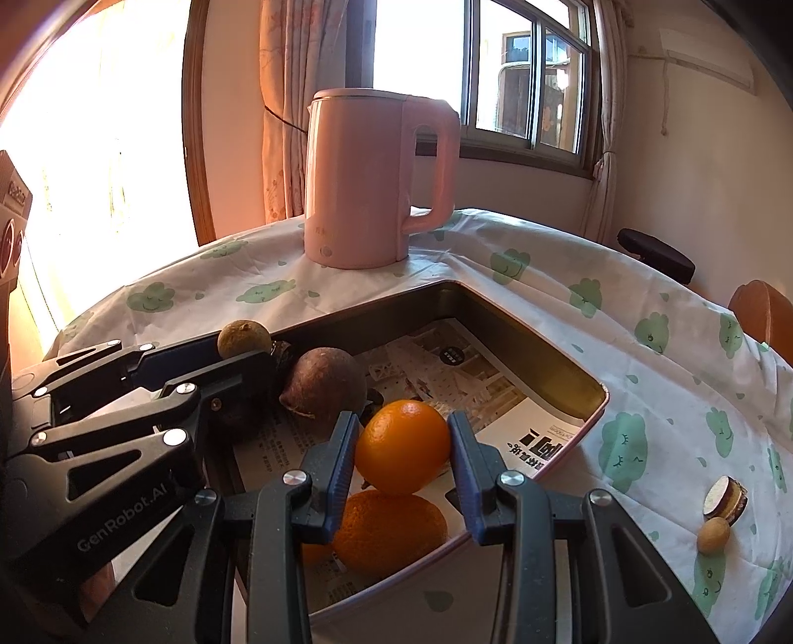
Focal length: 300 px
I'm about to grab the orange @ [403, 448]. How wide is it (centimeters)?
Answer: 3.2
